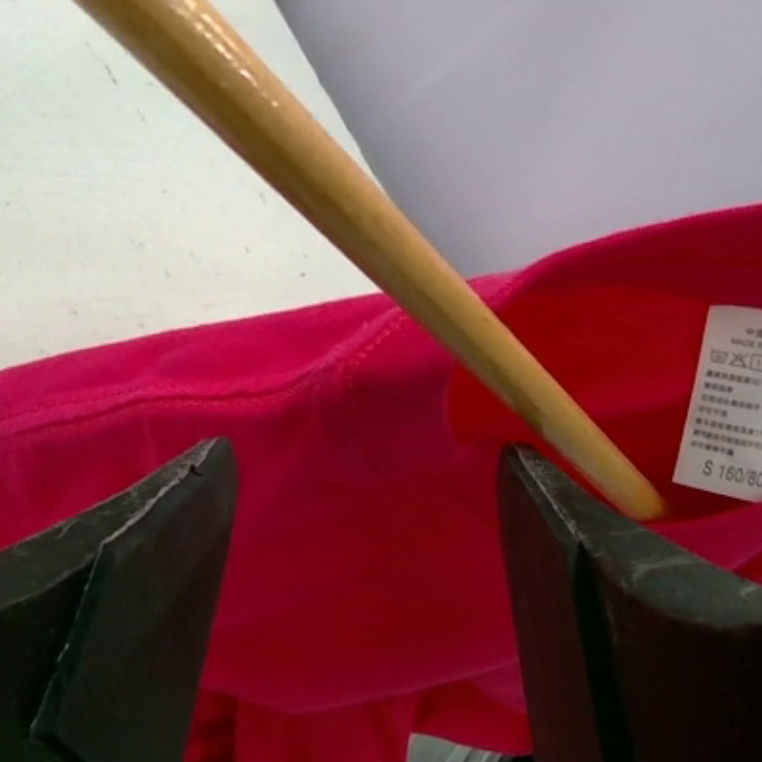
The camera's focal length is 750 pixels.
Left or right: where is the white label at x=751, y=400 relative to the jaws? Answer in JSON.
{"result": "right"}
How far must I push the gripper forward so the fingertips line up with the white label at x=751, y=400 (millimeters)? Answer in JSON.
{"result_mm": 13}
